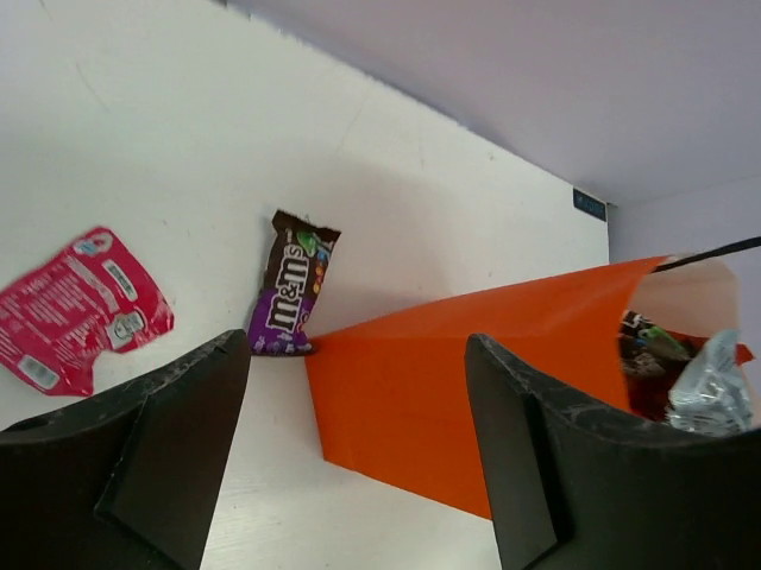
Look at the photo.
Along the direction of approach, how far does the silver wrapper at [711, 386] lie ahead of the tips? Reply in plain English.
For the fingertips to be even with the silver wrapper at [711, 386], the arm must advance 5.0 centimetres.
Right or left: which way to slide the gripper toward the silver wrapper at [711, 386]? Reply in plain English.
The silver wrapper at [711, 386] is positioned to the gripper's right.
